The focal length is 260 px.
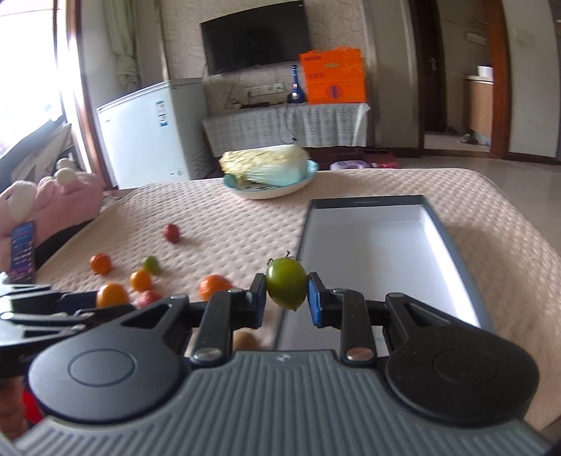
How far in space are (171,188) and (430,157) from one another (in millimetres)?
2198

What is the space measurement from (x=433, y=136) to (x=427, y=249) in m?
2.956

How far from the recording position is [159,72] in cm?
207.2

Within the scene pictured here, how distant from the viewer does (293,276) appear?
0.137m

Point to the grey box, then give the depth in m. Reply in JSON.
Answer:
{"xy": [452, 246], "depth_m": 0.240}

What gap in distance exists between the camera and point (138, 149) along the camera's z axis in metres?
1.836

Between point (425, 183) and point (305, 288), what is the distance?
45.2 centimetres

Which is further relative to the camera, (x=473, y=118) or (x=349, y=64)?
(x=473, y=118)

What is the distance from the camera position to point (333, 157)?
5.993 feet

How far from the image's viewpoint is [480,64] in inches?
89.97

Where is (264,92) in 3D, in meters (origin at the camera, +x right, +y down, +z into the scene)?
(-0.172, -1.062, 2.071)

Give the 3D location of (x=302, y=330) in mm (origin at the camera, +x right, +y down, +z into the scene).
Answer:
(17, 110, 232)

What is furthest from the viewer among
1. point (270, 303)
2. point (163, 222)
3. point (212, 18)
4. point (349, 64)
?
point (212, 18)

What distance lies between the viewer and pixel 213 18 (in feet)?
5.810

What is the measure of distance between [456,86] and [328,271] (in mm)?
3632

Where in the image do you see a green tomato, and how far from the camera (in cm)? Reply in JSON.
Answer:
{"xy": [285, 286], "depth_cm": 13.5}

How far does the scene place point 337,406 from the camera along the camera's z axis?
40mm

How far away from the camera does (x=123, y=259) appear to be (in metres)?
0.377

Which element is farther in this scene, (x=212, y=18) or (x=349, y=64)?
(x=212, y=18)
